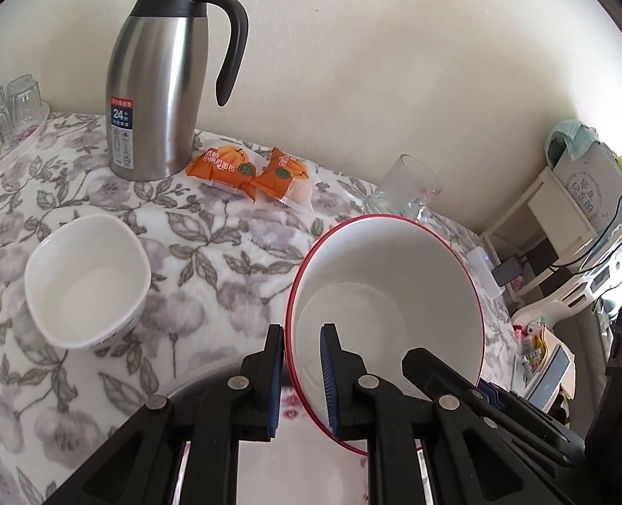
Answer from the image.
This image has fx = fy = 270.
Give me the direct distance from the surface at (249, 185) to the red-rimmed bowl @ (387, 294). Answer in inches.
9.0
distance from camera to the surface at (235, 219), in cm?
29.6
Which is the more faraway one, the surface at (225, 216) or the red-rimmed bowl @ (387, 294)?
surface at (225, 216)
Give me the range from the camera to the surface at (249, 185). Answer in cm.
32.2
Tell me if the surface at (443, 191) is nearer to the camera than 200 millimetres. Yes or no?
No
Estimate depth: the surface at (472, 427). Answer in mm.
52
